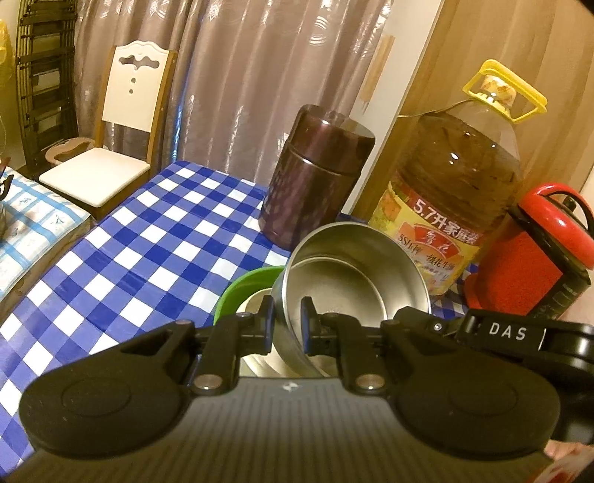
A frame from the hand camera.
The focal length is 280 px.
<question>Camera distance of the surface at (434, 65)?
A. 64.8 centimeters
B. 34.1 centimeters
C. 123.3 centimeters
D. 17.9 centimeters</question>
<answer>B. 34.1 centimeters</answer>
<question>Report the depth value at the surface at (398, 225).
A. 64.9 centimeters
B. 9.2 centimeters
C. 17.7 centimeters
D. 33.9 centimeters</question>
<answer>D. 33.9 centimeters</answer>
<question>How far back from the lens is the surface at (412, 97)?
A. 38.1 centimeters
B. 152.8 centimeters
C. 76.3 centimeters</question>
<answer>A. 38.1 centimeters</answer>
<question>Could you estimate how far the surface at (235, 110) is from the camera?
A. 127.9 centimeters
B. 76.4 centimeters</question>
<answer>A. 127.9 centimeters</answer>
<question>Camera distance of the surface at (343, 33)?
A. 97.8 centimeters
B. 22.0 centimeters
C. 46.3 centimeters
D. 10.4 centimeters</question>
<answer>A. 97.8 centimeters</answer>
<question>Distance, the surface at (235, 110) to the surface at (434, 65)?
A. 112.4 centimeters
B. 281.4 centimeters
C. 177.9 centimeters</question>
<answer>A. 112.4 centimeters</answer>
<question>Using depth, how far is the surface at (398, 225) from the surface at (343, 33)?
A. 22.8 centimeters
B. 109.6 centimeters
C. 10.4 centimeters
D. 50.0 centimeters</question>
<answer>B. 109.6 centimeters</answer>
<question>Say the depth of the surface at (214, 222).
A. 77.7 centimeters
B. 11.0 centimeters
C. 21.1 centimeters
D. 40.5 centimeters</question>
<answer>D. 40.5 centimeters</answer>
